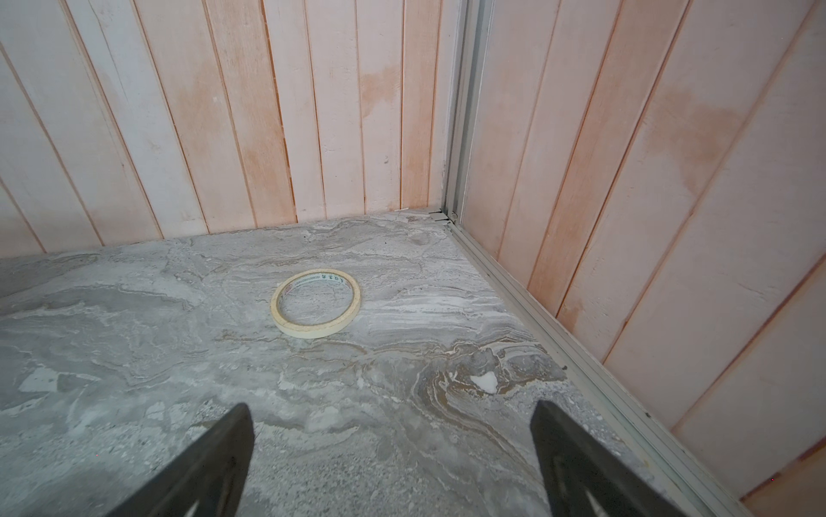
Query: fingertips—the tape roll at (299, 331) distance?
Result: 204 millimeters
